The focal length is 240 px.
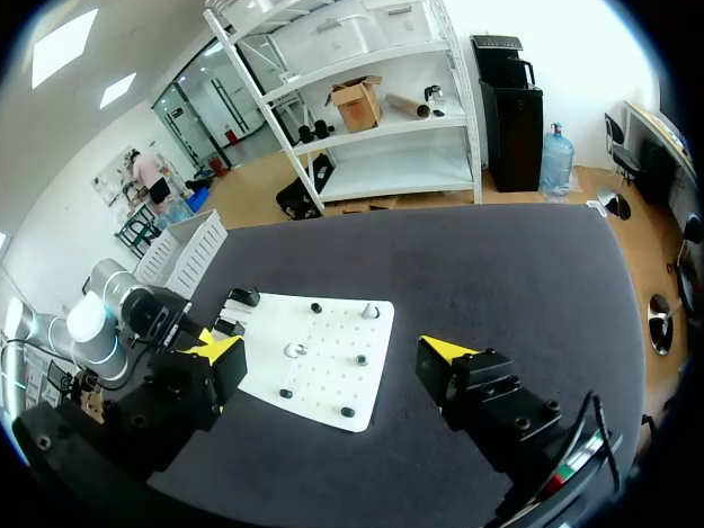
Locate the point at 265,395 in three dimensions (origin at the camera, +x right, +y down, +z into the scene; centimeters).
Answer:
(-10.8, 17.0, 25.7)

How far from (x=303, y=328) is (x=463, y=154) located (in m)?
1.67

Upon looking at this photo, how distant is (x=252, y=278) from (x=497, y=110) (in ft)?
4.67

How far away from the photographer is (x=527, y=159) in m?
1.05

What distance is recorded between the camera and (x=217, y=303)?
16.09 inches

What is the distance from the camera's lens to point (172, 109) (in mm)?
2583

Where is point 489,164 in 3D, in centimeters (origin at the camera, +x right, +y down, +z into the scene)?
(104.4, -73.2, 146.5)

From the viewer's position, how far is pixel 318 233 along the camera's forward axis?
43.4 cm

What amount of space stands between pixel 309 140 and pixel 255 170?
2227mm

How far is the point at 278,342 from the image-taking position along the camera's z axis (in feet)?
0.99

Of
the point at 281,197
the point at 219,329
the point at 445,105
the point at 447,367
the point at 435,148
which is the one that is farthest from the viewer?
the point at 281,197

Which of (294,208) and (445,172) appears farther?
(294,208)

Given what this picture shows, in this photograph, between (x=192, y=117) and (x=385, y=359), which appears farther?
(x=192, y=117)

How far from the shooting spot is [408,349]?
25.0 cm

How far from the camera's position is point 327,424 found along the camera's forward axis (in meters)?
0.22

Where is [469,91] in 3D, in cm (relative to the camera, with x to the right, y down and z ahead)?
(57.4, -81.0, 81.0)

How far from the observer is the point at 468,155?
4.659 feet

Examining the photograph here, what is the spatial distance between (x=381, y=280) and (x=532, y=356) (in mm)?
219

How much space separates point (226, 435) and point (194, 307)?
295 mm

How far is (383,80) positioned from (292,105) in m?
2.14

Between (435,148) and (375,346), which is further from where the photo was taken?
(435,148)

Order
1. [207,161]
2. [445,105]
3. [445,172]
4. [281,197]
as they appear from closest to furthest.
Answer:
[445,105] < [445,172] < [281,197] < [207,161]

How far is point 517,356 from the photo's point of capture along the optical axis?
19.5 cm
